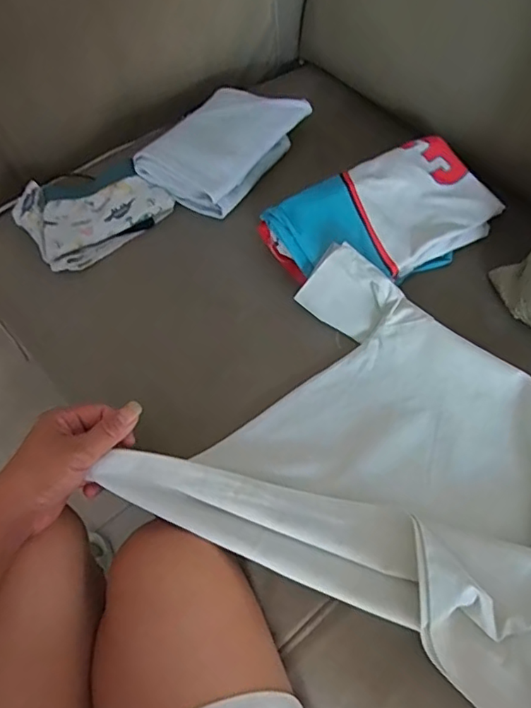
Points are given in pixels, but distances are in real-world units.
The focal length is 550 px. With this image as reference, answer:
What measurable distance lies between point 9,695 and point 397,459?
35.8cm

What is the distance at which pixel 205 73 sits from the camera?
730 millimetres

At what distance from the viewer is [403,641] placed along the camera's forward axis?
0.426m

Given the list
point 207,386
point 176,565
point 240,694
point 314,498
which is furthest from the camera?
point 207,386

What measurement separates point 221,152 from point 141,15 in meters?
0.184

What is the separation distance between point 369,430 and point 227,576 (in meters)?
0.186

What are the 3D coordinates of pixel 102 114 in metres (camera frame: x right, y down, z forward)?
(-0.202, -0.295, 0.682)

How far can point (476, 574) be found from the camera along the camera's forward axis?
44.3cm

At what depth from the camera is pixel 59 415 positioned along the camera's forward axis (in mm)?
439

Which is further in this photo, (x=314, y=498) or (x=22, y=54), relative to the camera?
(x=22, y=54)

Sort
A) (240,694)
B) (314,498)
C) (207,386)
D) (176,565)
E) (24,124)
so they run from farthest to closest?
(24,124) > (207,386) > (314,498) > (176,565) > (240,694)

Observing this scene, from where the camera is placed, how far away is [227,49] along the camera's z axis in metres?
0.729

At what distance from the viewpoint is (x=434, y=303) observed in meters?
0.596

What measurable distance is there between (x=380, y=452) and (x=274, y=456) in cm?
9.8

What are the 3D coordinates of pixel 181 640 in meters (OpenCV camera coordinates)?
(-0.062, 0.210, 0.406)

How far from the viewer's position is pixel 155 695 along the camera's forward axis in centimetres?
39.6

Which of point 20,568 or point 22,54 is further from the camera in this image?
point 22,54

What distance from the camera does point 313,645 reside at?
445 mm

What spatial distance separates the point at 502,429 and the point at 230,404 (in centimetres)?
25.5

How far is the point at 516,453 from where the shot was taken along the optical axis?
0.497m

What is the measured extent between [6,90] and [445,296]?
523 mm

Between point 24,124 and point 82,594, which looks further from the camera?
point 24,124

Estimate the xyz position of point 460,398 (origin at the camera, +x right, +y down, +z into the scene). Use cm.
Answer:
(18.7, 4.3, 52.8)
